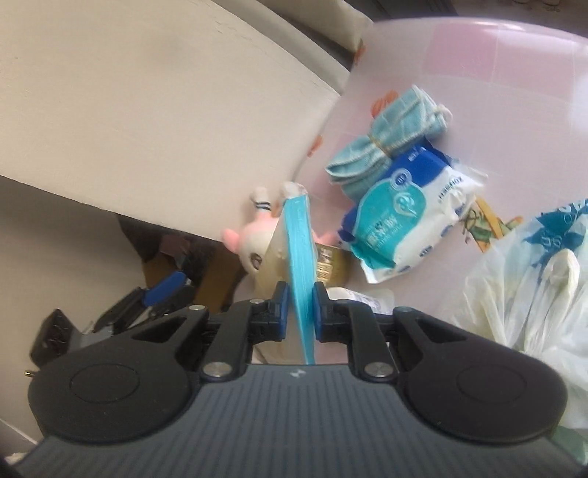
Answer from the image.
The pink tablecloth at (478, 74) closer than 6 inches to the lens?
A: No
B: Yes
A

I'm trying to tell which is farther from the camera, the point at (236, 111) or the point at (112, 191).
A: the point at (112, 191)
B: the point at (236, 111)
B

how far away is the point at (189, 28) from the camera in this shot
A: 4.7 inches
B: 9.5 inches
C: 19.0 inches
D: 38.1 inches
B

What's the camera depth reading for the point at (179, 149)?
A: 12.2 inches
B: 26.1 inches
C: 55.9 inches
A

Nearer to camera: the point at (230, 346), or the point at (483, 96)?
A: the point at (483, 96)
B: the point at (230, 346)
B

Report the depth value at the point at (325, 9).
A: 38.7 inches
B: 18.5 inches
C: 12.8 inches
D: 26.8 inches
C

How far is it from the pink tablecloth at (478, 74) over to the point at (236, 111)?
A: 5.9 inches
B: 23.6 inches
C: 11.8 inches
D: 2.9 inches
C

